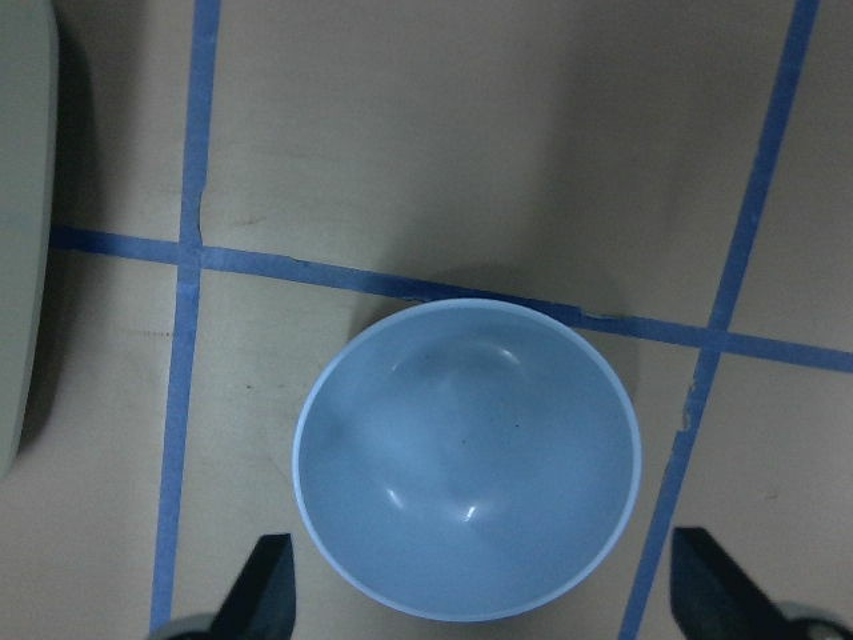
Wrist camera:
**Question:** How distant is the blue bowl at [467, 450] from the gripper fingertips? (Unit: centimetres) Return JSON.
**Answer:** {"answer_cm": 13.3}

